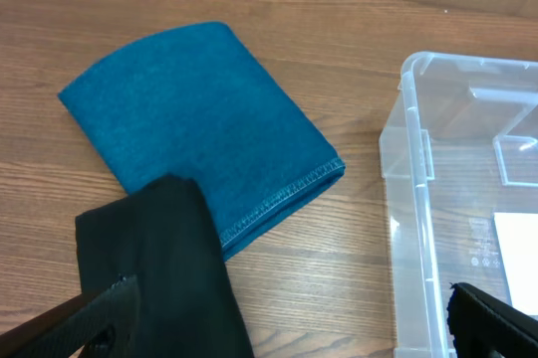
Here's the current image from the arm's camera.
Determine whether the blue cloth at [178, 105] is positioned to the right of the gripper in the frame. Return a boolean.
Answer:
false
Could you tell me how far to the left or right the black cloth at [145, 237] is from the fingers?
Answer:
139 mm left
Find the depth of the blue cloth at [178, 105].
Answer:
388 mm
how far is the black cloth at [145, 237] in front of gripper along the direction its pointing
Answer:
180 mm
